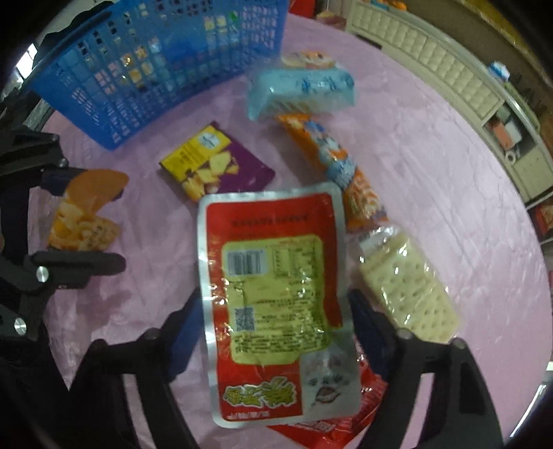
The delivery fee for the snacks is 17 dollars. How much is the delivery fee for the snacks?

17 dollars

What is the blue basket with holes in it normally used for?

Holding or carrying things

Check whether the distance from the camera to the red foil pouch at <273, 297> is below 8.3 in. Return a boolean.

True

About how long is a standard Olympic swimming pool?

50 metres

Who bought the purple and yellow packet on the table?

I can't tell from the photo who bought it.

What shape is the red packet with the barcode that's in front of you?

It is roughly a rectangle.

